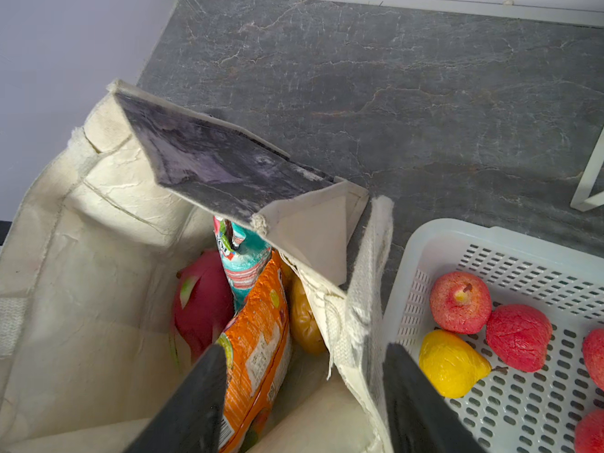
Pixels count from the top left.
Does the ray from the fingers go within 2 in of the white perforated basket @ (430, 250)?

No.

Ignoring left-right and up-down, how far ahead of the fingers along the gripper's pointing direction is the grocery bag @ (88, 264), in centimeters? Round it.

About 17 cm.

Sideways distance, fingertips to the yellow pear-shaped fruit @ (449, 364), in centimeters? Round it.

Right by 14 cm.

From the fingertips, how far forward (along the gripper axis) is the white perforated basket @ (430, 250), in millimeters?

About 171 mm.

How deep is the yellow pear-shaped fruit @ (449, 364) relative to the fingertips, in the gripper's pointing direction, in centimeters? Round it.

About 12 cm.

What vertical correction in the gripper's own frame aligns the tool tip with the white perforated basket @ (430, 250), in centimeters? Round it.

Down by 9 cm.

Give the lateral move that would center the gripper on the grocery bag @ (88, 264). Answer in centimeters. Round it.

Left by 20 cm.

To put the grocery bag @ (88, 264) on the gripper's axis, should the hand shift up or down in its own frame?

Down.

